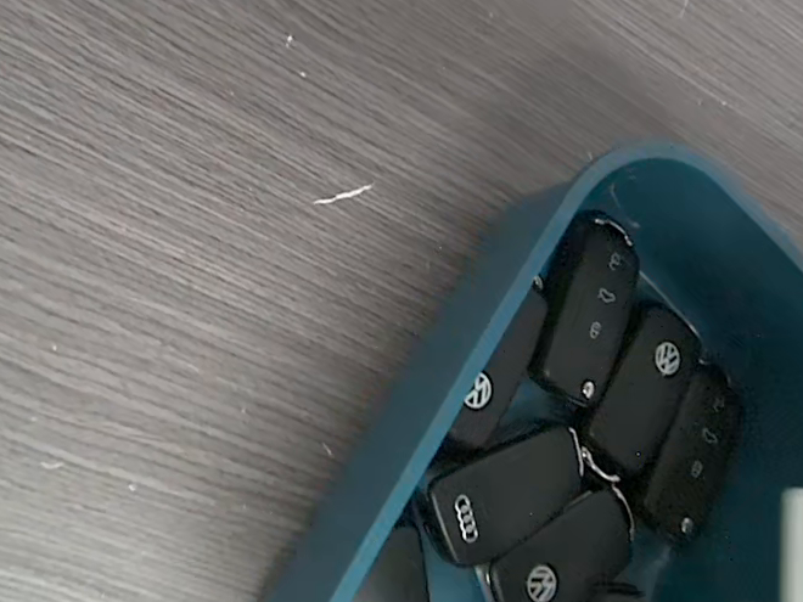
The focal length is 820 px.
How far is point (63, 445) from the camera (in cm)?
26.1
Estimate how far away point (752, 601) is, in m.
0.301
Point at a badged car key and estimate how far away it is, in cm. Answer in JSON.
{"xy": [503, 491], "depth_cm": 29.1}
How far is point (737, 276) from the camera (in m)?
0.308
